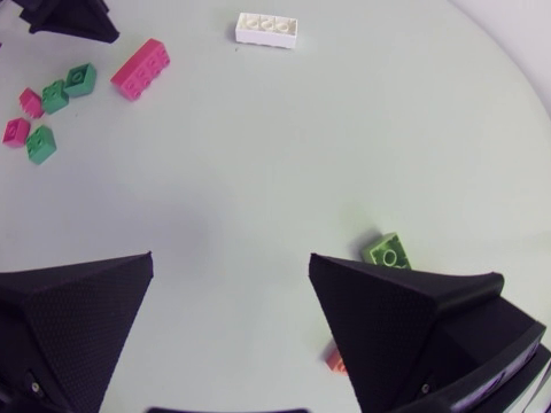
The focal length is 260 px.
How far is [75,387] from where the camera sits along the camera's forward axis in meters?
0.042

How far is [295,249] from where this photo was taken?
21.5cm

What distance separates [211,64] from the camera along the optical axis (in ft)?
0.772

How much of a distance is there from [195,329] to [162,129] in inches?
7.23

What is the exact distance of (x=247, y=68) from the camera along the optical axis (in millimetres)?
238

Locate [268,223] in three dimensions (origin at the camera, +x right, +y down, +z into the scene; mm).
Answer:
(-6, 14, 216)

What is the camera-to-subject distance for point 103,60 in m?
0.226

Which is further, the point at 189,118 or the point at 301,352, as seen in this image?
the point at 189,118

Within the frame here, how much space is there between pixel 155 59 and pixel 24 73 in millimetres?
260

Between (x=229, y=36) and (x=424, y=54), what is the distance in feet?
0.852

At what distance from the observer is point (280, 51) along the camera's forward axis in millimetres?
245

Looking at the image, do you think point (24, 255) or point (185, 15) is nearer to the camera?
point (24, 255)

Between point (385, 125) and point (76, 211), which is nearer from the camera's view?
point (76, 211)

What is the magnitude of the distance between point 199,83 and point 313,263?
0.208m

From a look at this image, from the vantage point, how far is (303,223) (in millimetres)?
219

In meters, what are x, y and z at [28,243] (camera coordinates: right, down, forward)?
(-0.263, 0.046, 0.186)

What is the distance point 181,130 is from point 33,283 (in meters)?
0.205

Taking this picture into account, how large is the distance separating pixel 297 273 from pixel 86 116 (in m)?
0.266

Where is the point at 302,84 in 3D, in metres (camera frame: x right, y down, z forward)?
(0.030, -0.120, 0.240)

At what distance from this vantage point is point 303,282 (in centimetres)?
21.1

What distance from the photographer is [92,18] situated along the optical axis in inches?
4.65
